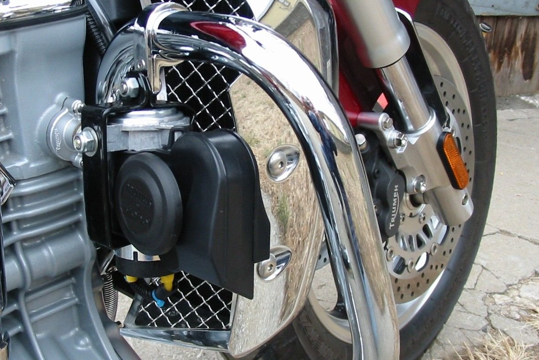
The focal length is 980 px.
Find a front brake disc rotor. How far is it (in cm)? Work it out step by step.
Pixel: (420, 220)
Edge pixels: (406, 302), (462, 96)
Span in the image = √((462 − 406)² + (302 − 96)²) = 213 px
True span ≈ 27.7 cm
Distance from the camera = focal length × true span / span in the image = 980 × 27.7 / 213 = 127.4 cm
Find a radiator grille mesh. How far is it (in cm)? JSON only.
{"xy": [207, 115], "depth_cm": 94.7}
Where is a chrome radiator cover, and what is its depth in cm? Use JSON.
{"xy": [228, 94], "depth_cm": 91.1}
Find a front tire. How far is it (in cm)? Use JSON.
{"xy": [310, 333], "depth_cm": 115.4}
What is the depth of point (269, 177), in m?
0.888
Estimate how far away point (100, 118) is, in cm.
85.7
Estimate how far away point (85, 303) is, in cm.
97.5
